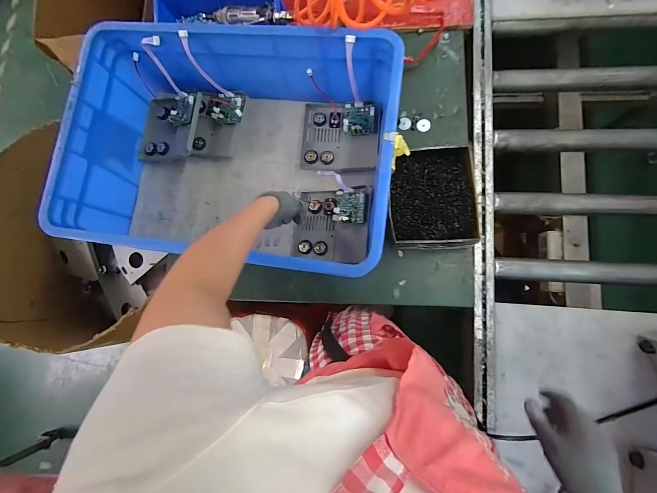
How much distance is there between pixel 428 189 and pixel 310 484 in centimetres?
55.7

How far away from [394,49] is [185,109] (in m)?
0.465

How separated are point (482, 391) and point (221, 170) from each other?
2.452 ft

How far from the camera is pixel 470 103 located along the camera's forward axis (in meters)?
0.675

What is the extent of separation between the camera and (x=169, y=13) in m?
0.736

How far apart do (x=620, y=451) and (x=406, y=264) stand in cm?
53.1

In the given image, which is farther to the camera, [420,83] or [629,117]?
[629,117]

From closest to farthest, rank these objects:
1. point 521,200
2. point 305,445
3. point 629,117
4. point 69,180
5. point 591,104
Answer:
point 305,445
point 69,180
point 521,200
point 629,117
point 591,104

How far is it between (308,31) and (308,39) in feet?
0.039

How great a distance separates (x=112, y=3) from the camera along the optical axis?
151.0 cm

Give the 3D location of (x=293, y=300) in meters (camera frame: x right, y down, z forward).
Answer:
(-0.080, 0.124, 0.672)

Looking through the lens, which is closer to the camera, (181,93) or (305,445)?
(305,445)

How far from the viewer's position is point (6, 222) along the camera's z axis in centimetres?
89.5

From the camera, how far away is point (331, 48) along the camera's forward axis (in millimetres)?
534

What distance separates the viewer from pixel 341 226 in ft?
2.009

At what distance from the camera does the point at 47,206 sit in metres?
0.524

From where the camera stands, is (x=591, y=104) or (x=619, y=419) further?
(x=591, y=104)

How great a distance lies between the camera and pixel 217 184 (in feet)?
2.288

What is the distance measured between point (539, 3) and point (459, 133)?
400 millimetres

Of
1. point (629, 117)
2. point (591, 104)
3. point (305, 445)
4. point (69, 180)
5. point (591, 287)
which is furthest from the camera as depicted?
point (591, 104)

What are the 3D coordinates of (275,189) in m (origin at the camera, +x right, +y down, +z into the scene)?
(-0.123, -0.133, 0.682)

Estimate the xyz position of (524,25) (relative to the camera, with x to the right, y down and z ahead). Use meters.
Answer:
(0.472, -0.532, 0.708)

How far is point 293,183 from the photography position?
683 millimetres
